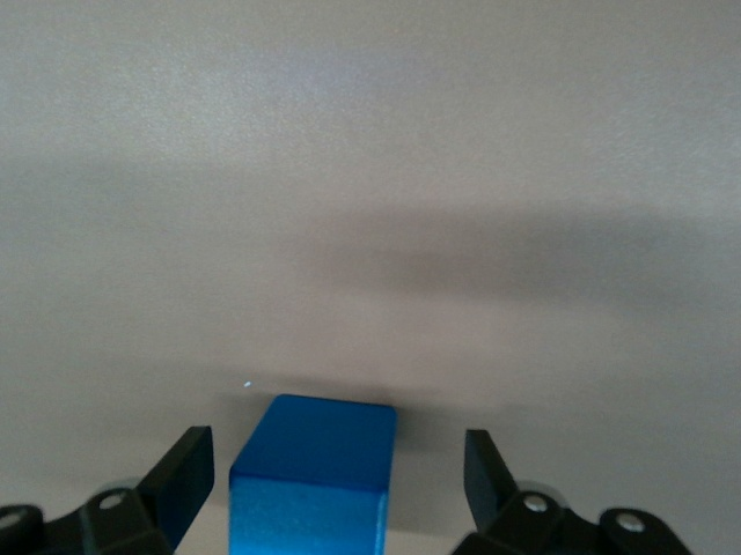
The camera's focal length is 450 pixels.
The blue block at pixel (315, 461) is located 2.6 centimetres from the end effector's fingertips.
